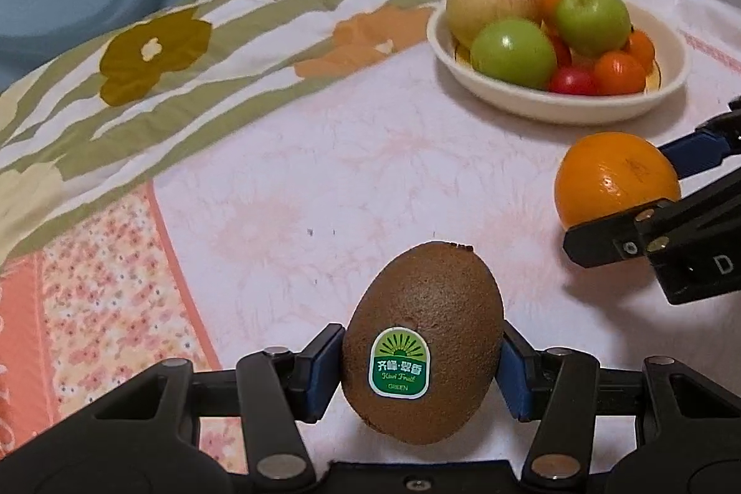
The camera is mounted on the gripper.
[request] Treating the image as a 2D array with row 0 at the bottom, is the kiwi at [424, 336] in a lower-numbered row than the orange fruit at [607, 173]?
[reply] Yes
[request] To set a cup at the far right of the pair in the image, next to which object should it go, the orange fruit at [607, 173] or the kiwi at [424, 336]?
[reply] The orange fruit
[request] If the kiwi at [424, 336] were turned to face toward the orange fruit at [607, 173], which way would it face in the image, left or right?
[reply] Right
